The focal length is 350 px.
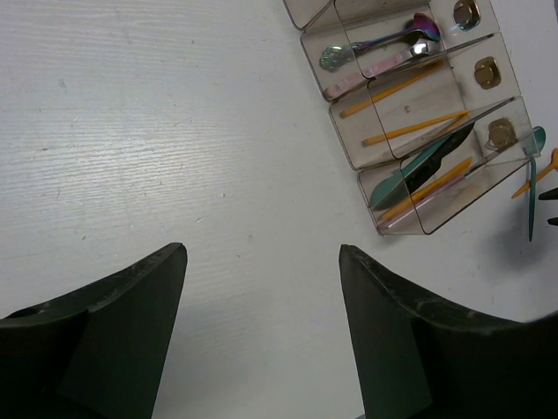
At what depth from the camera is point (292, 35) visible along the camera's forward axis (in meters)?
0.353

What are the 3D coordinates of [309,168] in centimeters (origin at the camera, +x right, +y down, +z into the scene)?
(3.1, -4.2, 35.0)

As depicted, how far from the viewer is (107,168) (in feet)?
0.869

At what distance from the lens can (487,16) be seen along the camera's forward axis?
41.0 centimetres

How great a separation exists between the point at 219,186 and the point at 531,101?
21.14 inches

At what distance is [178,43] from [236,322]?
0.812 feet

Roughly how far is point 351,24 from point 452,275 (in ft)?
1.065

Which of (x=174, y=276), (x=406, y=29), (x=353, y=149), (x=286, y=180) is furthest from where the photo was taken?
(x=406, y=29)

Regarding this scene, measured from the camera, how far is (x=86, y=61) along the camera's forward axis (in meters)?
0.264

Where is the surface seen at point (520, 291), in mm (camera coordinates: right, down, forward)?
(348, 118, 497)

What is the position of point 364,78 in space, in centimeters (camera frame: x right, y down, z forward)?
(7.7, -11.7, 31.2)

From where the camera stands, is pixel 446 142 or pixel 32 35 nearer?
pixel 32 35

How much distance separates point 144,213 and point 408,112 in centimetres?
32.6

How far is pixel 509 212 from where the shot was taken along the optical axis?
0.501 metres

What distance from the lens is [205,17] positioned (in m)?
0.312

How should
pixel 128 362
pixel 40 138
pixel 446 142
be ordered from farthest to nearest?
pixel 446 142 → pixel 40 138 → pixel 128 362

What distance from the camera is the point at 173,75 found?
0.965 ft

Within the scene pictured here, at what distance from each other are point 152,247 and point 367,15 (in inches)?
13.68

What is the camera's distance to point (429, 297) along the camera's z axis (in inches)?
3.49

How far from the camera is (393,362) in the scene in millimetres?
83

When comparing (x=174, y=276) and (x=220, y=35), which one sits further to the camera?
(x=220, y=35)

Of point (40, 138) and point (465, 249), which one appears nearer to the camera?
point (40, 138)

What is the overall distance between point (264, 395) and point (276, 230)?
0.149 m
